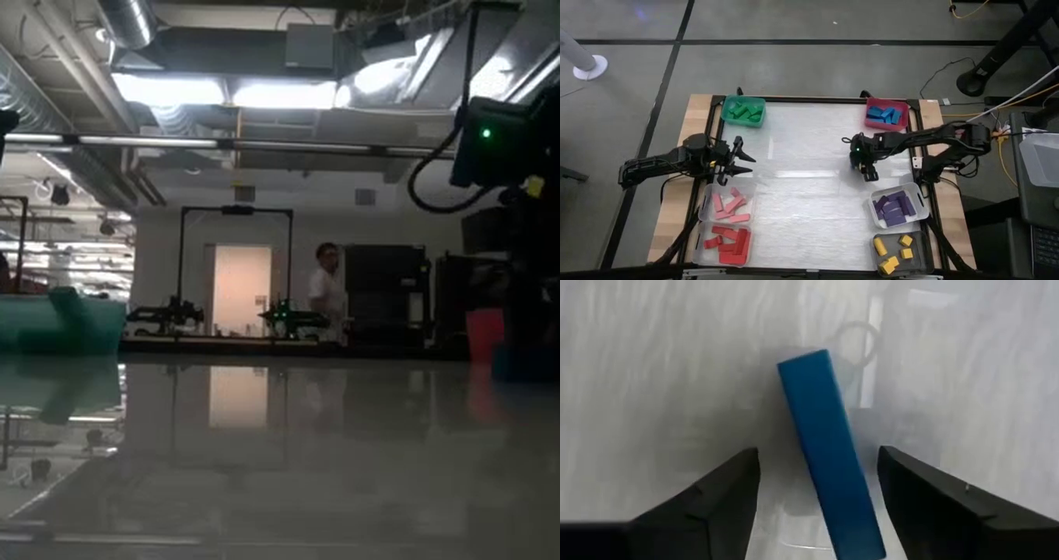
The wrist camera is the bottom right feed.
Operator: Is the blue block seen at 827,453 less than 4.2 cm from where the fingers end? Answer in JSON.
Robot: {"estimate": true}
